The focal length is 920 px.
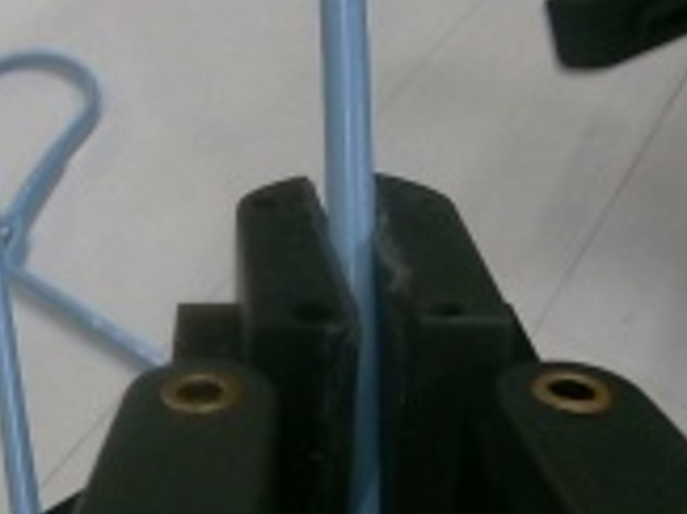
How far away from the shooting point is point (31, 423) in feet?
0.824

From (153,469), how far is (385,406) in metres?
0.031

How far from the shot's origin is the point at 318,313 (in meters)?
0.089

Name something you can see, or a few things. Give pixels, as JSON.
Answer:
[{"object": "blue wire hanger", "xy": [347, 86]}]

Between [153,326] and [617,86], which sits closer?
[153,326]

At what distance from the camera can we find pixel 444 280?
0.302 feet

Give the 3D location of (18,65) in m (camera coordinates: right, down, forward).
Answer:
(-0.122, -0.072, 0.342)

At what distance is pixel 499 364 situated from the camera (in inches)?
3.37

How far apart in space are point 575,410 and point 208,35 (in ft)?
1.052

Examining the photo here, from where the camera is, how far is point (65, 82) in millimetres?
340

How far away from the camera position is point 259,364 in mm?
86

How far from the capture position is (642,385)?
301 mm

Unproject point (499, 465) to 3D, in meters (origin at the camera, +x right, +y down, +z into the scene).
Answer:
(0.013, 0.018, 0.078)

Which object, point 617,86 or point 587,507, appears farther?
point 617,86

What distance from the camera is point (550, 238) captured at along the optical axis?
13.22 inches

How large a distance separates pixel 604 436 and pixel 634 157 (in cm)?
31.6

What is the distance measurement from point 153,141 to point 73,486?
5.38 inches
